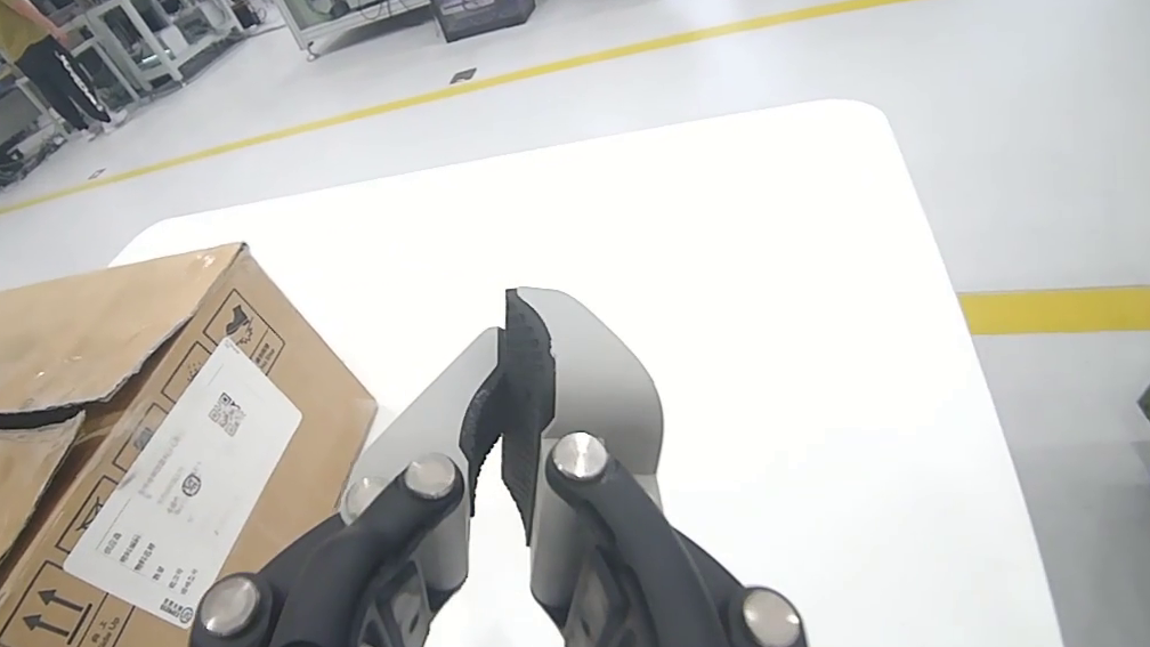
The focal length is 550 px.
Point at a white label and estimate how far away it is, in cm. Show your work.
Position in the image: (160, 539)
Opposite edges: (122, 599), (272, 382)
Apparent span = sqrt((272 - 122)^2 + (599 - 382)^2) = 264 px
Real span: about 12.7 cm
Distance from the camera = focal length * real span / apparent span = 550 * 12.7 / 264 = 26.5 cm
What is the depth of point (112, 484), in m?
0.235
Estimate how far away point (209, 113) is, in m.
3.436
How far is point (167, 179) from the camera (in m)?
2.885
